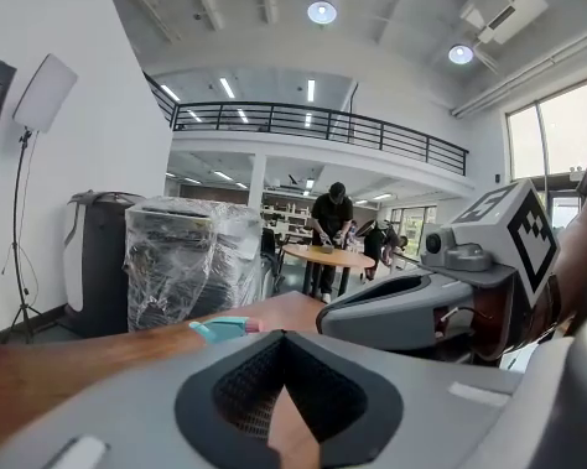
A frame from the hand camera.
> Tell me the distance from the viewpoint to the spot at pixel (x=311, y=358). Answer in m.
Looks like 0.08 meters.
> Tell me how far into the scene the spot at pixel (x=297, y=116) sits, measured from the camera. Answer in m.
About 3.97 meters.
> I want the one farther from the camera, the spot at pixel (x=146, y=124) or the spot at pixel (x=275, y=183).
My answer is the spot at pixel (x=275, y=183).
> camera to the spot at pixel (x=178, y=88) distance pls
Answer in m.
Roughly 3.65 meters.
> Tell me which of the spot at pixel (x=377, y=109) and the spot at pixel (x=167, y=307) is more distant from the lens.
The spot at pixel (x=377, y=109) is farther.
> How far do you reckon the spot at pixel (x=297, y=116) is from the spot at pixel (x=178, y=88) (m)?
~3.23 meters
